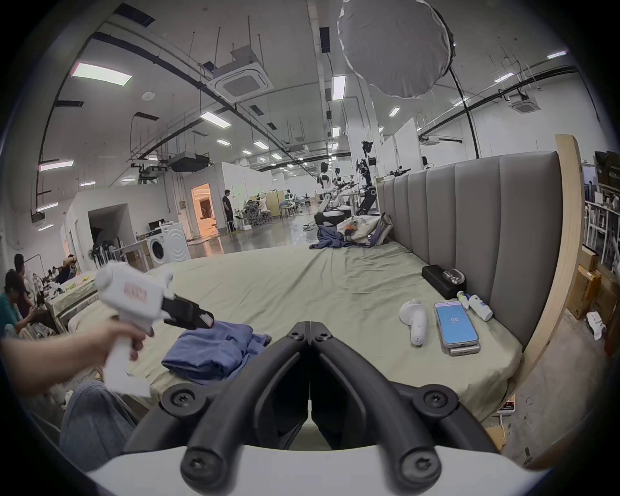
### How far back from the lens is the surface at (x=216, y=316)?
The range from the camera to the surface at (x=216, y=316) is 50.4 centimeters.

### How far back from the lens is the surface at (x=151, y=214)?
The range from the camera to the surface at (x=151, y=214) is 557.7 centimeters.

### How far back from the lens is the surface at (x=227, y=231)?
The range from the camera to the surface at (x=227, y=231) is 682.0 centimeters.

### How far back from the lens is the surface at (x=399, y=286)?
The range from the camera to the surface at (x=399, y=286) is 51.8 centimeters.

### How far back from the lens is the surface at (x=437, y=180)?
The range from the camera to the surface at (x=437, y=180) is 45.7 centimeters.

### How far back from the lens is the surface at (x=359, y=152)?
The range from the camera to the surface at (x=359, y=152) is 551.4 centimeters.

